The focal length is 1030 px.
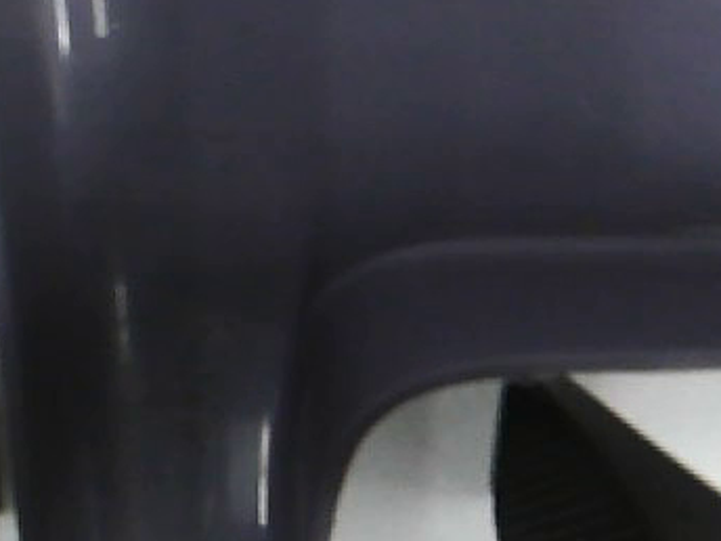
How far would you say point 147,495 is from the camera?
0.129 metres

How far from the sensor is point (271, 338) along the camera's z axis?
4.76 inches

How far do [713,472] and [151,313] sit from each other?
7.8cm

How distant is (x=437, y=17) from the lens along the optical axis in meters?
0.106

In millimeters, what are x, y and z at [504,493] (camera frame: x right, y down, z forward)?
(16, 26, 126)

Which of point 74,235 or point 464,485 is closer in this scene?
point 74,235

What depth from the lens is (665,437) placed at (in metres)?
0.142

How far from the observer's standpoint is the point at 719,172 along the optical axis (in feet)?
0.392

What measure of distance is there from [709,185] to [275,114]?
49 millimetres

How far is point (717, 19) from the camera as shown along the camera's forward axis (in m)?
0.110

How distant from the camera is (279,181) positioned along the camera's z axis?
4.38 inches

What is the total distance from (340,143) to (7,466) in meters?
0.058

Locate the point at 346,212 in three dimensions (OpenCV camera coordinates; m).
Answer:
(-0.001, -0.006, 0.115)

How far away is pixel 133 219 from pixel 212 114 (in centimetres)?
1.5

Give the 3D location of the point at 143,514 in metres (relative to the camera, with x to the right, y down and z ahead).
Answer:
(-0.027, 0.030, 0.130)

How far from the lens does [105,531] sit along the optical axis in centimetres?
13.0

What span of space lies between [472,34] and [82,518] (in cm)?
7.5

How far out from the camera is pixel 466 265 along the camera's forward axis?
0.120m

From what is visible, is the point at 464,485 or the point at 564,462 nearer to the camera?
the point at 564,462

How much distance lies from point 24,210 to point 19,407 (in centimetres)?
2.6
